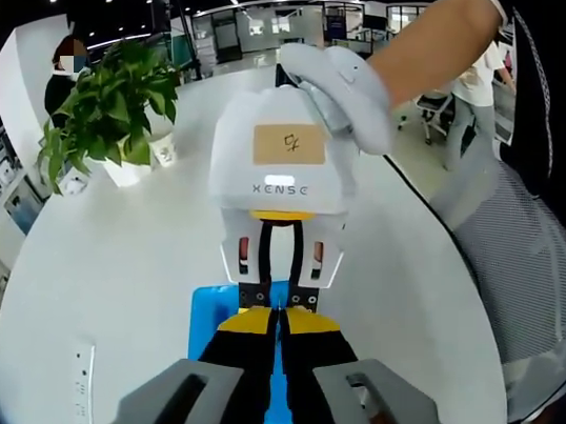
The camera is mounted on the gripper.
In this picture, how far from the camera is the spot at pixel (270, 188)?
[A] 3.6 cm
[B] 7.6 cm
B
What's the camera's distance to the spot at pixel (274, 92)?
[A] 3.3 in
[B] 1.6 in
A
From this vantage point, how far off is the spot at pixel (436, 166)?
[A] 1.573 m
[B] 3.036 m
A
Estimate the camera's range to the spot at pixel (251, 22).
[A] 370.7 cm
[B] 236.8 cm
A
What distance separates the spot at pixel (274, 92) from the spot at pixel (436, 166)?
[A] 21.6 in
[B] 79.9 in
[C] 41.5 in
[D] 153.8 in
B
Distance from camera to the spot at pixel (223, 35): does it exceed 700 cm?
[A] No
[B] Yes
A
